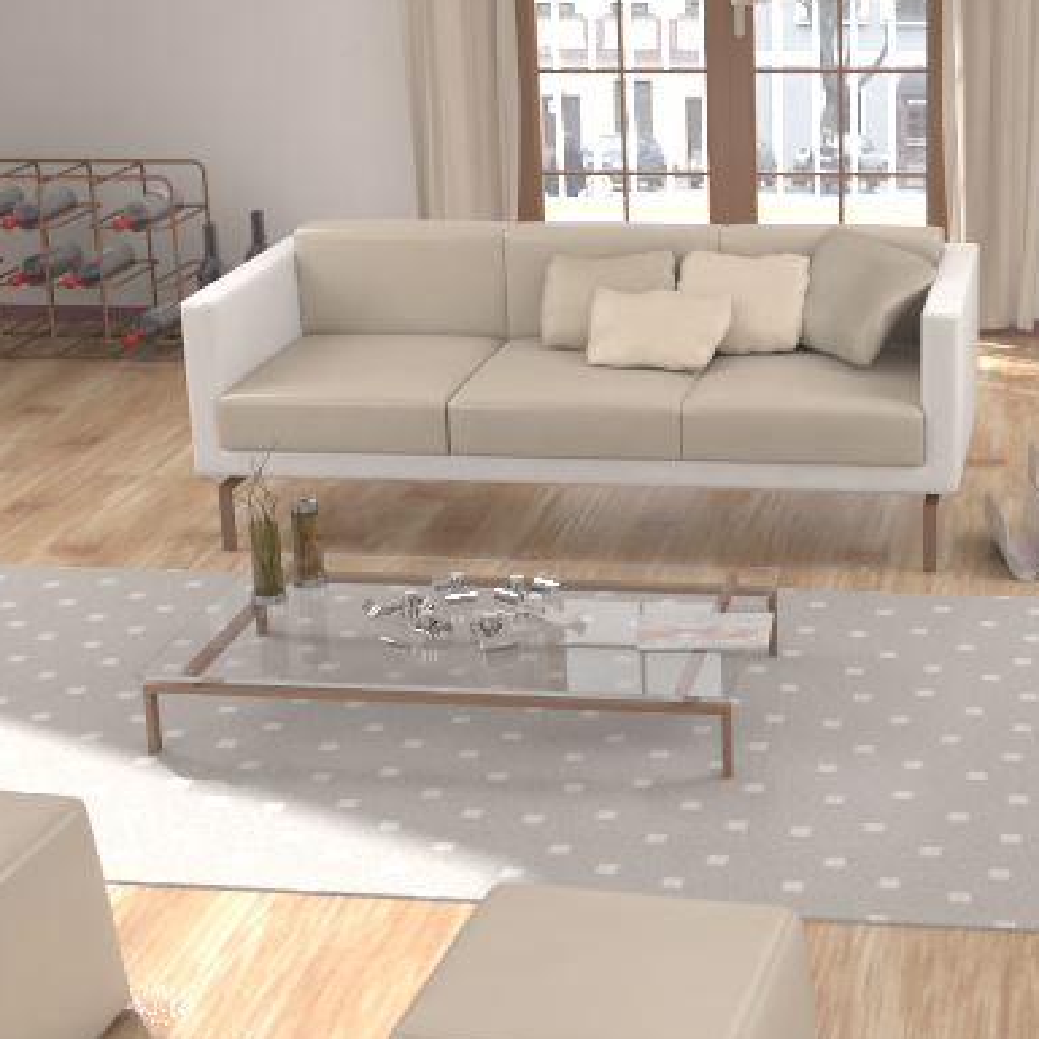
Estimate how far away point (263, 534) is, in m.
4.94
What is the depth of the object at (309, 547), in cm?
512.5
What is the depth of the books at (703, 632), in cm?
482.8
